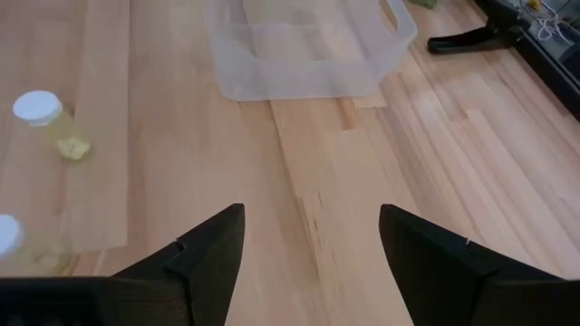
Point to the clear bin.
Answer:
(304, 50)

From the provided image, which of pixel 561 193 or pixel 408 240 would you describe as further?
pixel 561 193

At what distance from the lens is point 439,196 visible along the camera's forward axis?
0.936 feet

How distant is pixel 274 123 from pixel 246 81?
0.049m

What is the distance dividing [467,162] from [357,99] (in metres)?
0.135

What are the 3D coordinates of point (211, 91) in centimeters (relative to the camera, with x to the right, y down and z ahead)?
(-8.0, -7.8, 30.8)

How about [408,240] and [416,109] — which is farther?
[416,109]

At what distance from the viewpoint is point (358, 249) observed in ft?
0.812

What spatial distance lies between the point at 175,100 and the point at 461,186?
0.990ft

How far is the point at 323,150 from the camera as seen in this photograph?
0.291m

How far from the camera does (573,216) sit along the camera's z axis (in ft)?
0.978

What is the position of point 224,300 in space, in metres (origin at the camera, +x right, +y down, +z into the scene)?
(-0.018, 0.038, 0.082)

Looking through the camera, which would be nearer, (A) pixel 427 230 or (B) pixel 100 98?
(A) pixel 427 230

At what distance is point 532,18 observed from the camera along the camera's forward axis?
0.393 m

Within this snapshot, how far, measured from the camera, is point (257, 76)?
275 millimetres

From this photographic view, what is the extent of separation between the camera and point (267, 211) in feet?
0.826

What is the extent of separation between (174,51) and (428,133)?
29.7 centimetres

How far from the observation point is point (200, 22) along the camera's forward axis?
1.181 ft
